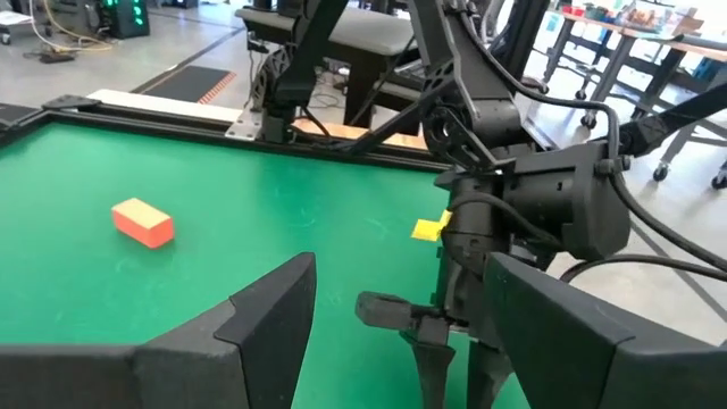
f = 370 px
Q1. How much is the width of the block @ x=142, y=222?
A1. Maybe 4.0 cm.

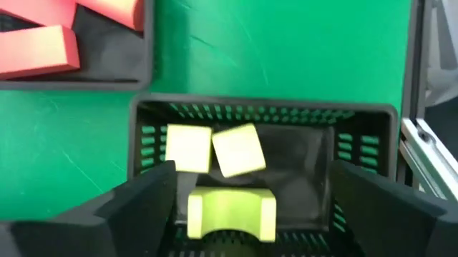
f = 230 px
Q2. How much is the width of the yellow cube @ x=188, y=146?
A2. Maybe 3.3 cm.

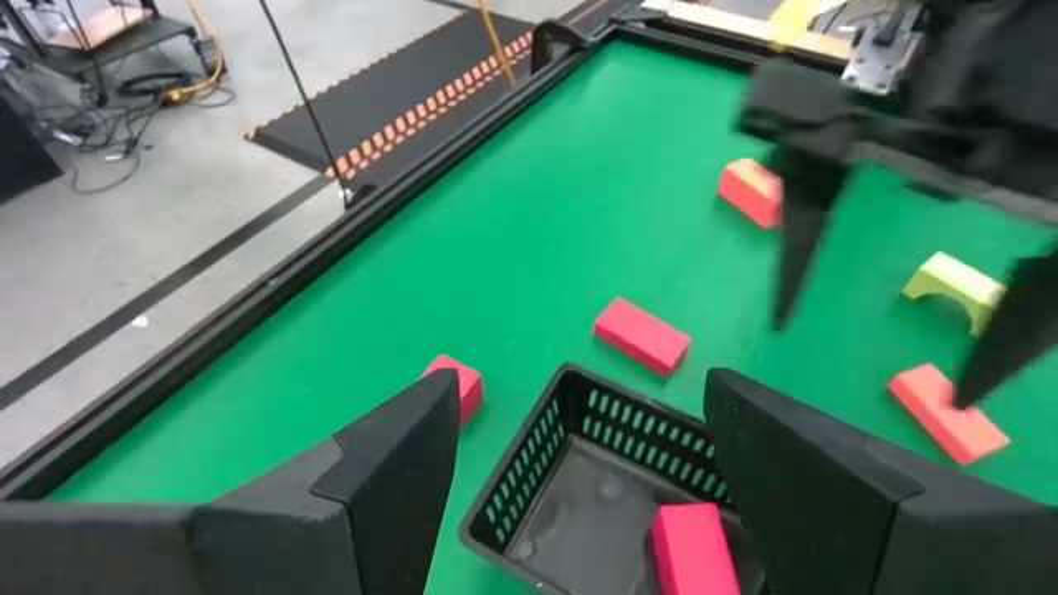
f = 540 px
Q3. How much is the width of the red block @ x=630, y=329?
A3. Maybe 3.2 cm.

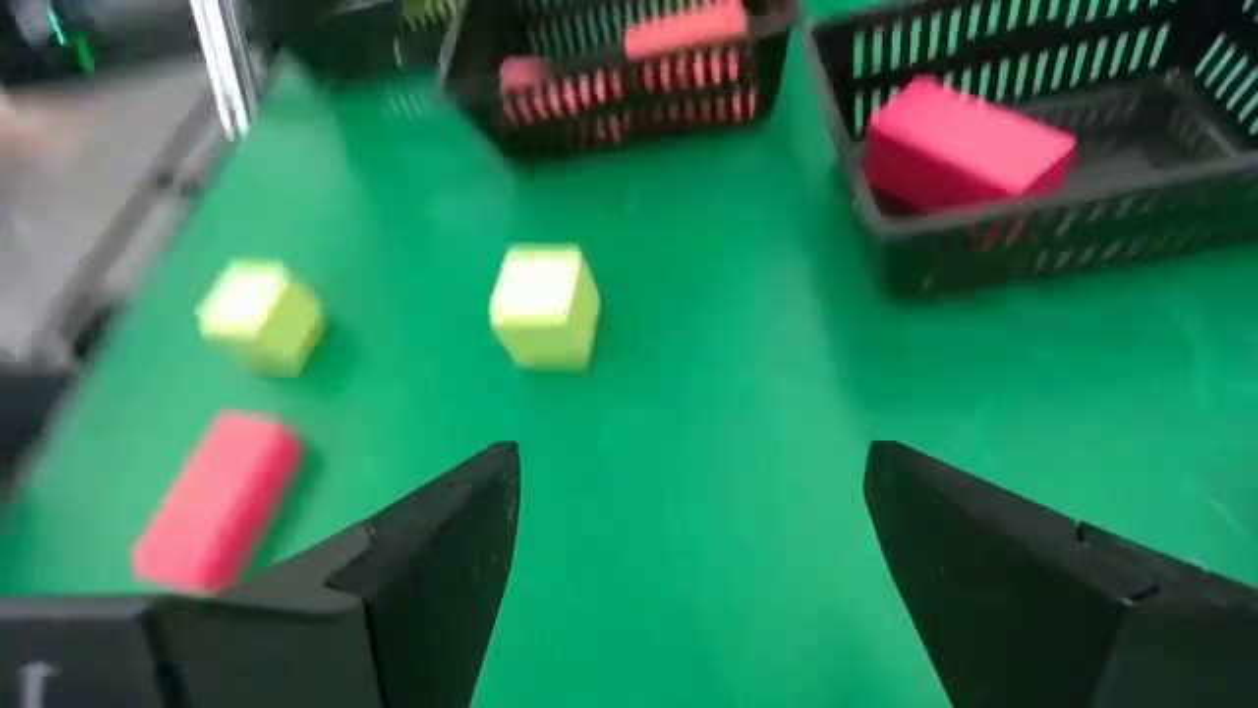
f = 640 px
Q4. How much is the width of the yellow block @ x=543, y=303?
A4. Maybe 3.9 cm.

